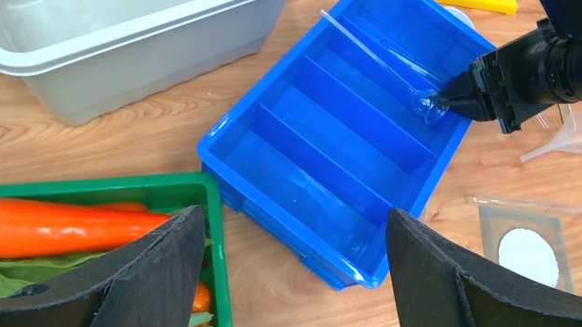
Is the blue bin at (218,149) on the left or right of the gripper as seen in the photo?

left

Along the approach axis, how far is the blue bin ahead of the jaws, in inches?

6.7 in

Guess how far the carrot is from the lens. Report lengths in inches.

11.6 in

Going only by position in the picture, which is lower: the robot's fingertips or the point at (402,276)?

the point at (402,276)

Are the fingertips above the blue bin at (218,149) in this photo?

no

